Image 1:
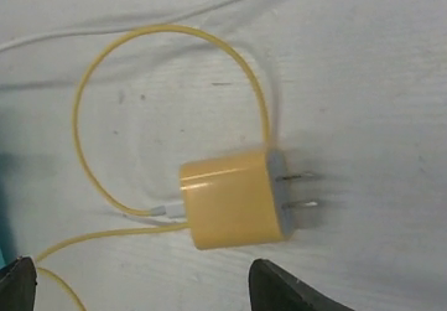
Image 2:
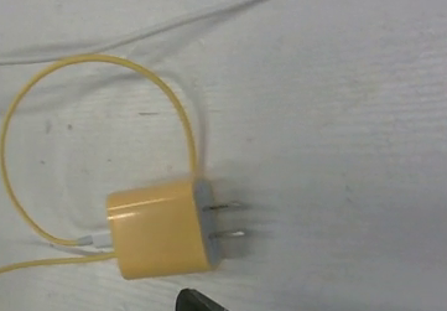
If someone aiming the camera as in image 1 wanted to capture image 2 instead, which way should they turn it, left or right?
Right
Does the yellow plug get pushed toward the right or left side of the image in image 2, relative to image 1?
Left
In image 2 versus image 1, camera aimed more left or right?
Right
